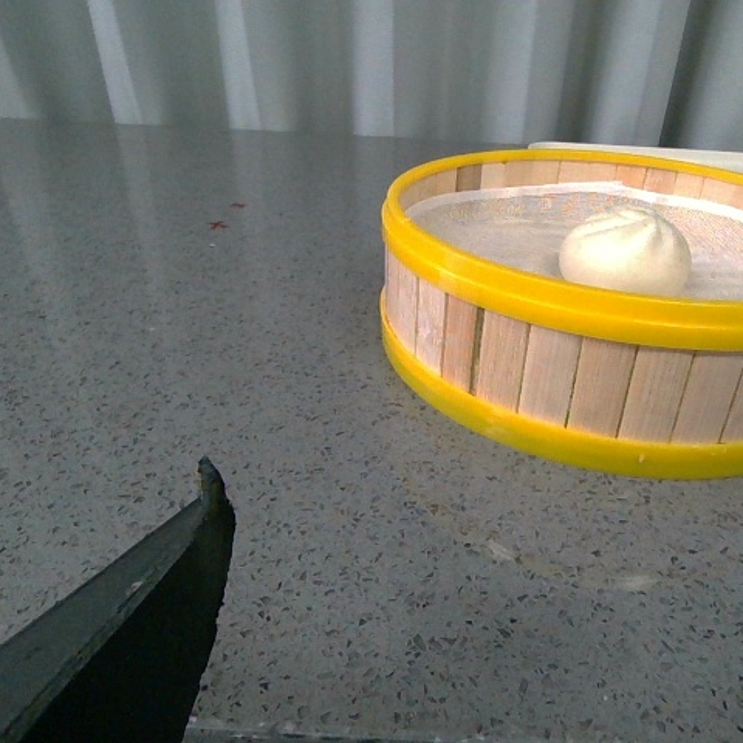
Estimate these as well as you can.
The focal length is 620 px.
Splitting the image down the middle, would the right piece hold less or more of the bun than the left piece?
More.

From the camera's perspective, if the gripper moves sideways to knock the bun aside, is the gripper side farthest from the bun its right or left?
Left.

